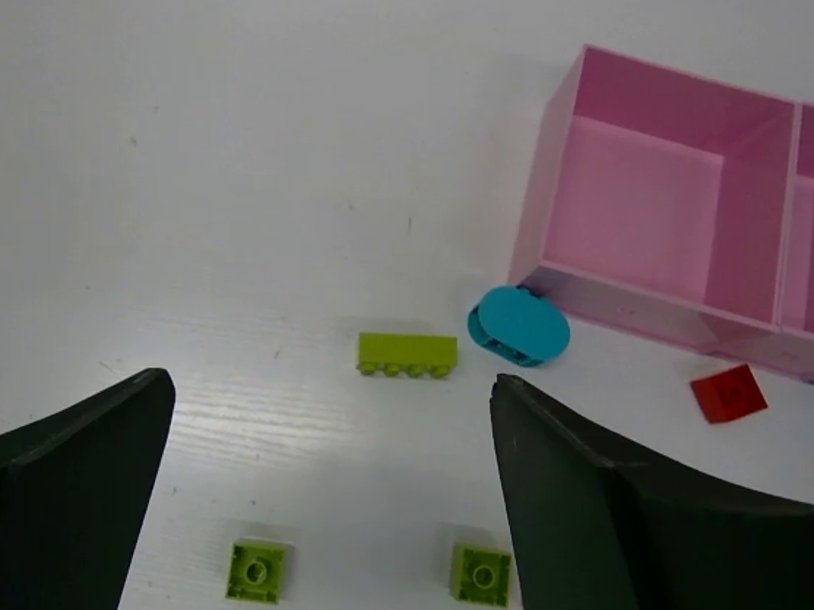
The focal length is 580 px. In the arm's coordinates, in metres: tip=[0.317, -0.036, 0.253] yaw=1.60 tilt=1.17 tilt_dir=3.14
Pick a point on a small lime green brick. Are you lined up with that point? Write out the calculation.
Small lime green brick: at (255, 577)
Spot straight below the gripper: (314, 448)
Error right in the image ≈ -0.034 m
Error up in the image ≈ -0.077 m
Image right, in the arm's axes = (cos(yaw), sin(yaw)) = (cos(1.60), sin(1.60)) = (-0.029, 1.000)
Image up, in the arm's axes = (-sin(yaw), cos(yaw)) = (-1.000, -0.029)
Move = error right × image right + error up × image up = -0.034 × (-0.029, 1.000) + (-0.077) × (-1.000, -0.029) = (0.078, -0.032) m
Target = tip + move = (0.317, -0.036) + (0.078, -0.032) = (0.395, -0.068) m
Length of the move = √(0.078² + (-0.032)²) = 0.084 m
Lined up (within 0.02 m)? 0.084 ≥ 0.02, so no
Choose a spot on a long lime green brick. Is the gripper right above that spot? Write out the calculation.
Long lime green brick: at (417, 355)
Spot straight below the gripper: (314, 448)
Error right in the image ≈ 0.064 m
Error up in the image ≈ 0.056 m
Image right, in the arm's axes = (cos(yaw), sin(yaw)) = (cos(1.60), sin(1.60)) = (-0.029, 1.000)
Image up, in the arm's axes = (-sin(yaw), cos(yaw)) = (-1.000, -0.029)
Move = error right × image right + error up × image up = 0.064 × (-0.029, 1.000) + 0.056 × (-1.000, -0.029) = (-0.058, 0.062) m
Target = tip + move = (0.317, -0.036) + (-0.058, 0.062) = (0.259, 0.026) m
Length of the move = √((-0.058)² + 0.062²) = 0.085 m
Lined up (within 0.02 m)? 0.085 ≥ 0.02, so no
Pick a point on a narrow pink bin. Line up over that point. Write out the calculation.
Narrow pink bin: at (651, 238)
Spot straight below the gripper: (314, 448)
Error right in the image ≈ 0.248 m
Error up in the image ≈ 0.155 m
Image right, in the arm's axes = (cos(yaw), sin(yaw)) = (cos(1.60), sin(1.60)) = (-0.029, 1.000)
Image up, in the arm's axes = (-sin(yaw), cos(yaw)) = (-1.000, -0.029)
Move = error right × image right + error up × image up = 0.248 × (-0.029, 1.000) + 0.155 × (-1.000, -0.029) = (-0.162, 0.244) m
Target = tip + move = (0.317, -0.036) + (-0.162, 0.244) = (0.155, 0.208) m
Length of the move = √((-0.162)² + 0.244²) = 0.293 m
Already lined up (within 0.02 m)? 0.293 ≥ 0.02, so no
